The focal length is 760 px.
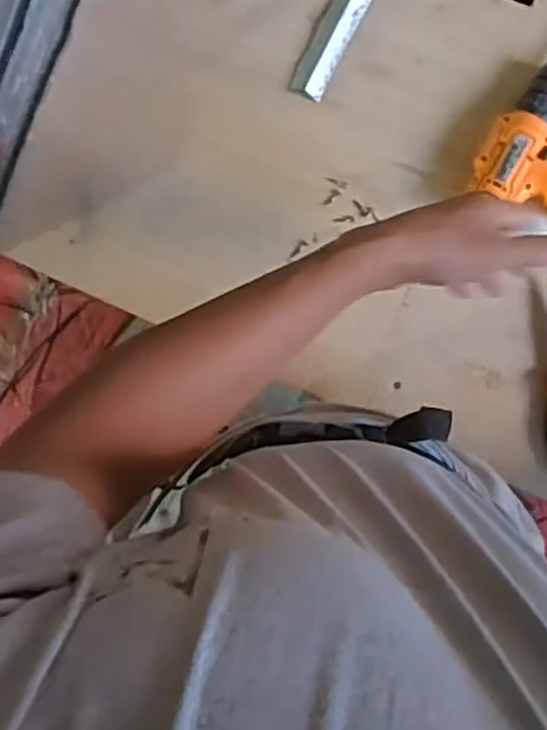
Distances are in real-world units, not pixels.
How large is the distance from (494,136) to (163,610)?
0.646 meters

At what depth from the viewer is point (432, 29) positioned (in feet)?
2.601

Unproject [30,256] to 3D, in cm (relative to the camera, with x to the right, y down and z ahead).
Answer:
(-26.7, -12.3, 83.6)

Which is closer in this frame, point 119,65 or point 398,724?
point 398,724

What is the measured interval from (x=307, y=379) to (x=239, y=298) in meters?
0.306

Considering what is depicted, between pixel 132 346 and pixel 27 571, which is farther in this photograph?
pixel 132 346

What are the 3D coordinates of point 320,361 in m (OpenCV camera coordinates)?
(0.050, -0.007, 0.796)

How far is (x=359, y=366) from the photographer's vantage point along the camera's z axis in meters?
0.806

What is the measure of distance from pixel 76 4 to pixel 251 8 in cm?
20.2

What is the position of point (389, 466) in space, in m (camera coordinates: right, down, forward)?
(0.071, 0.060, 0.474)

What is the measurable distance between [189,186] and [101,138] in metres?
0.109

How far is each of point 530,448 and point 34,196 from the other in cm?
59.8

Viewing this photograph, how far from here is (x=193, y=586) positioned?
282 millimetres

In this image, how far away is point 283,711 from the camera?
24.1cm

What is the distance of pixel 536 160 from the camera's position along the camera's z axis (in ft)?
2.466

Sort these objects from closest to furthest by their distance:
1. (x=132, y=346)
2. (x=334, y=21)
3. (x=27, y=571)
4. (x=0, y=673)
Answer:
(x=0, y=673)
(x=27, y=571)
(x=132, y=346)
(x=334, y=21)

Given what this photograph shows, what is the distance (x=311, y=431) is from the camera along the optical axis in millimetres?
545

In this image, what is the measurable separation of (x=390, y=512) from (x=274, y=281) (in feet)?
0.572

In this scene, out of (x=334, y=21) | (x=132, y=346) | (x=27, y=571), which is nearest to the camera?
(x=27, y=571)

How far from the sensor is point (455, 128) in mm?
783

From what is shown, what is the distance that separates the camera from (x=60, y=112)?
812 mm

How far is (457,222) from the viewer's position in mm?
530
